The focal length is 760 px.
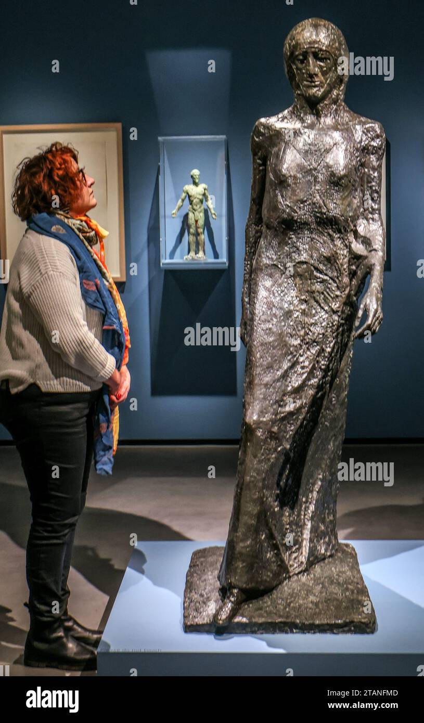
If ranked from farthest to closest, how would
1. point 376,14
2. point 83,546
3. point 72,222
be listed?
point 376,14, point 83,546, point 72,222

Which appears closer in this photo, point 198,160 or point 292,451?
point 292,451

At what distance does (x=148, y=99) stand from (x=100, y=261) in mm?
3474

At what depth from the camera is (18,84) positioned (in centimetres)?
596

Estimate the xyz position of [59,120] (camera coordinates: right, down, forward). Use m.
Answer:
(-1.20, -1.90, 5.99)

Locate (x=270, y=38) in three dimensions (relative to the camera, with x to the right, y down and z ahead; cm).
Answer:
(45, -248, 584)

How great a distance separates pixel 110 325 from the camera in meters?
2.86

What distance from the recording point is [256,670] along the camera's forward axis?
8.61 ft

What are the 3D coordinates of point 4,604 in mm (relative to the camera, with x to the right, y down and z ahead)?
(-960, 1123, 3510)

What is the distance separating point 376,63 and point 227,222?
168 cm

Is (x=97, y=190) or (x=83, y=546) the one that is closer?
(x=83, y=546)

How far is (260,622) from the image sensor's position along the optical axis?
2.80 m

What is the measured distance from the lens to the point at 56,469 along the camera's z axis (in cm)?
272

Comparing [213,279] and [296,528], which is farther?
[213,279]

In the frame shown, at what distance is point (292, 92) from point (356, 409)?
100 inches

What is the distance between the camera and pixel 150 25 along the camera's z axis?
5.86m

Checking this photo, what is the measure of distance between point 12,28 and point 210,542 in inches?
174

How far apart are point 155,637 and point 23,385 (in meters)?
1.02

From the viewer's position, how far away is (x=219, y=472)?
5.54m

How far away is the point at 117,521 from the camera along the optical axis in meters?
4.60

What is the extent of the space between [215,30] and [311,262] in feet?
11.9

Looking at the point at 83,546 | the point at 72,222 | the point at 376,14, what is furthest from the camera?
the point at 376,14

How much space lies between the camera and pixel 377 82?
5.85 m
